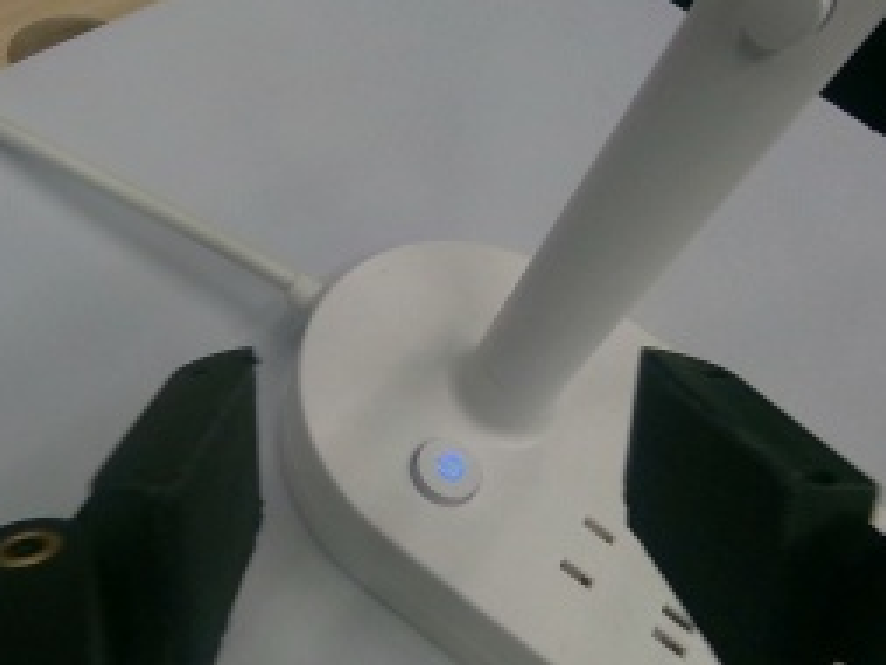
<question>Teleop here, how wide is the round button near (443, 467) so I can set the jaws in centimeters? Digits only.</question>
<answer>1.5</answer>
